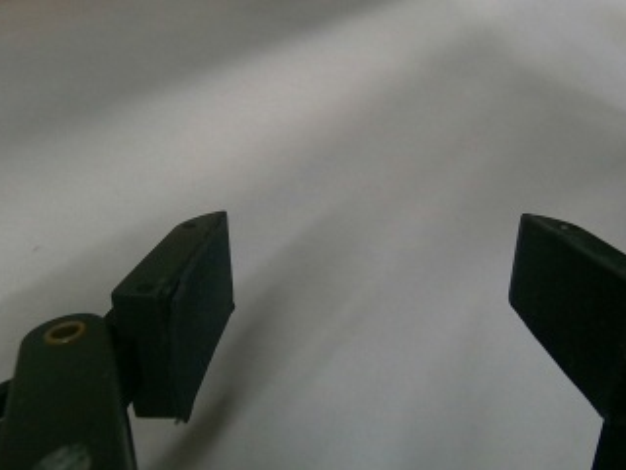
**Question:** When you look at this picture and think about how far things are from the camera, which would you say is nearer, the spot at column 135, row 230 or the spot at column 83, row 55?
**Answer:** the spot at column 135, row 230

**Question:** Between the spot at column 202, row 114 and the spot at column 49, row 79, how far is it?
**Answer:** 5.6 cm

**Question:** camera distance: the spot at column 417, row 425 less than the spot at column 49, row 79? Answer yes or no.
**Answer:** yes

